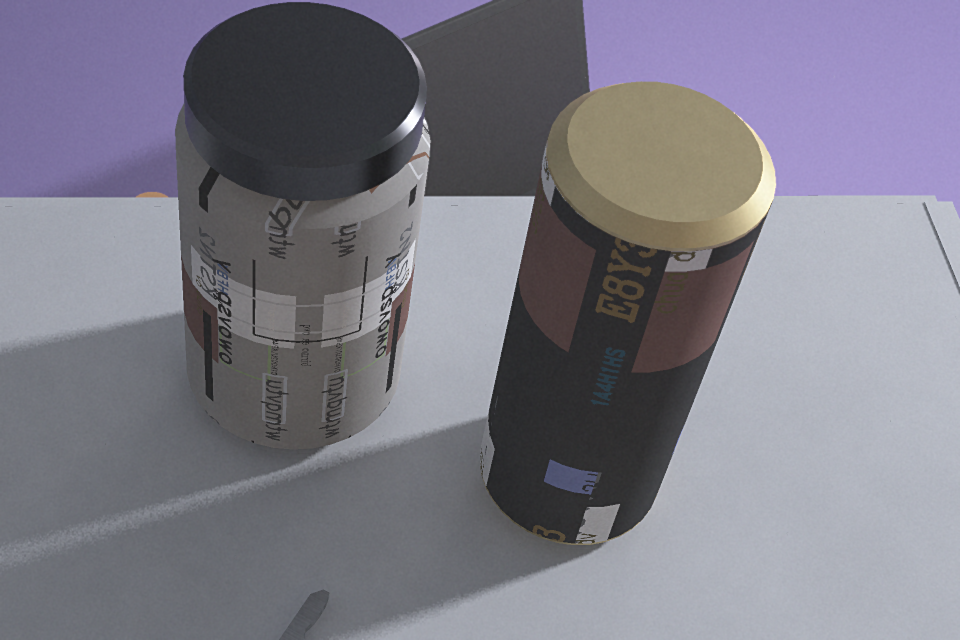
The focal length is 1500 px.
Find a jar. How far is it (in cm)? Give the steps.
Location: (299, 219)
Opposite edges: (180, 231), (420, 219)
Size in the image = sqrt((420 - 180)**2 + (231 - 219)**2) = 240 px
True size ~ 6.1 cm
Depth = focal length * true size / size in the image = 1500 * 6.1 / 240 = 38.1 cm
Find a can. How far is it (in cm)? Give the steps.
Location: (619, 304)
Opposite edges: (518, 274), (713, 351)
Size in the image = sqrt((713 - 518)**2 + (351 - 274)**2) = 210 px
True size ~ 5.2 cm
Depth = focal length * true size / size in the image = 1500 * 5.2 / 210 = 37.1 cm
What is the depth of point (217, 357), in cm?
40.6
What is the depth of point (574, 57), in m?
1.276
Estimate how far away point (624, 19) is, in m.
1.501
